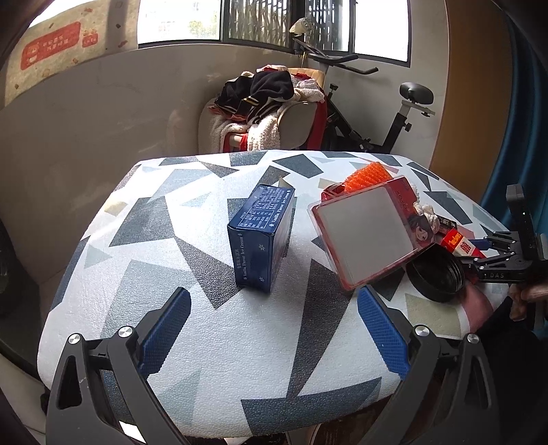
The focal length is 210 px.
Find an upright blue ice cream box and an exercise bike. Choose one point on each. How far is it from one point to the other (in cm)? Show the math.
Upright blue ice cream box: at (262, 238), depth ≈ 16.4 cm
Exercise bike: at (394, 133), depth ≈ 95.1 cm
Gap in the image plane ≈ 87.2 cm
Depth gap = 95.1 − 16.4 = 78.7 cm
Distance = √(gap in the image plane² + depth gap²) = √(87.2² + 78.7²) = 117.5 cm
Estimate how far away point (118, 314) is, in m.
0.167
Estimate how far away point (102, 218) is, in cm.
29.3
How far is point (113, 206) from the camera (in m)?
0.321
